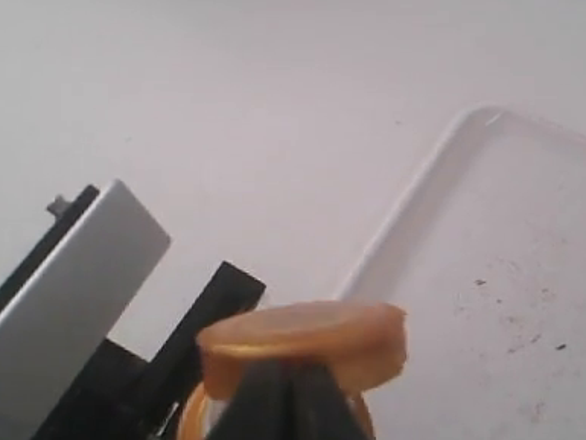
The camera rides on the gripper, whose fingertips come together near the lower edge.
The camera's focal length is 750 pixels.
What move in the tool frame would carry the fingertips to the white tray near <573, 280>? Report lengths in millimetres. Move the gripper 168 millimetres to the right, 112 millimetres down and 292 millimetres forward.
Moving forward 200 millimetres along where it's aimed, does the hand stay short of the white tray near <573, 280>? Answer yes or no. Yes.
